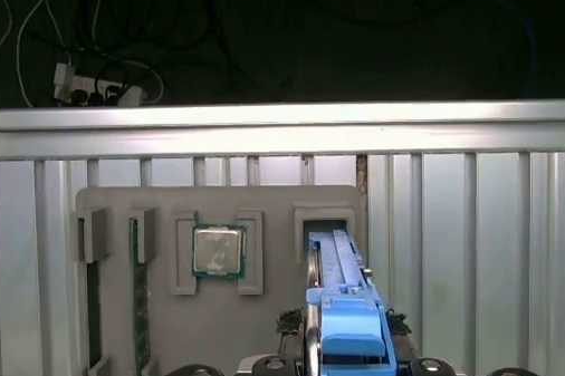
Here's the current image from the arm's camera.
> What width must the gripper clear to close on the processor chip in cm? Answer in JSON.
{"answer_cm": 3.5}
